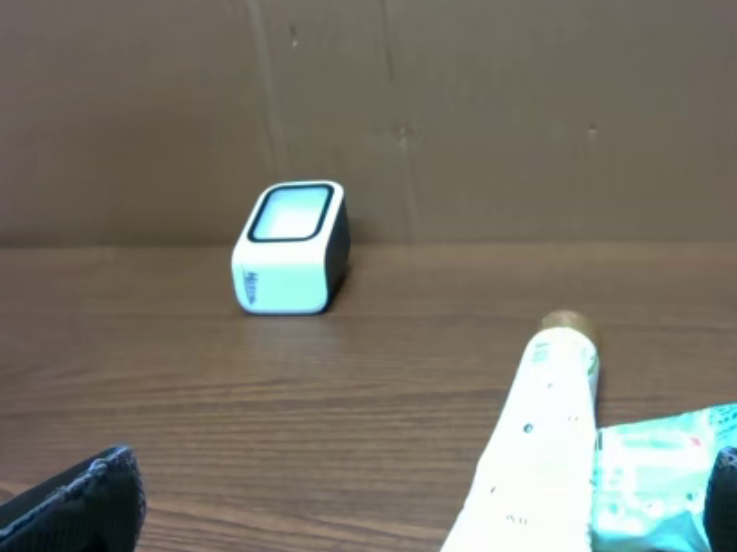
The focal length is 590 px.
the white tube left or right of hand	Right
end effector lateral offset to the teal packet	Right: 118 millimeters
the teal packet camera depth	294 millimeters
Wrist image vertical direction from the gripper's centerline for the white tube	Down
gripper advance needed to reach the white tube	110 millimeters
